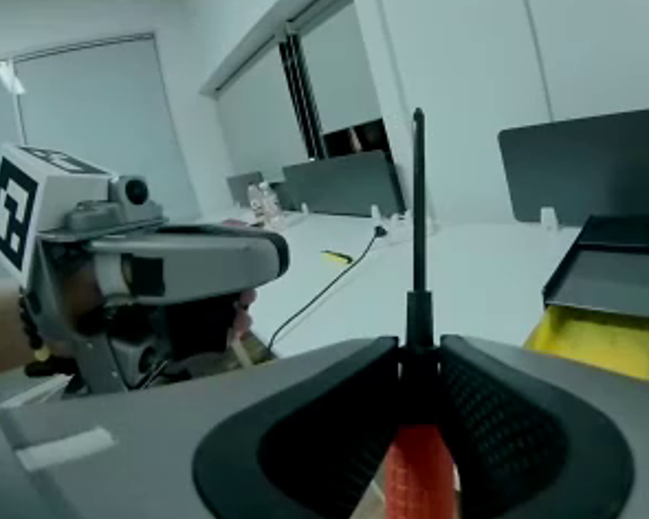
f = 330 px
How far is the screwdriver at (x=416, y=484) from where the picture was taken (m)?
0.121

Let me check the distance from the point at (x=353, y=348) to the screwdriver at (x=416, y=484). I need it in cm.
6.5

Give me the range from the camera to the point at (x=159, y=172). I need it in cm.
262.1

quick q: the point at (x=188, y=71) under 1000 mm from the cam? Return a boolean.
False

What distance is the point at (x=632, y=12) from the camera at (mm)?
344

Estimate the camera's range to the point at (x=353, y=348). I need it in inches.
4.4

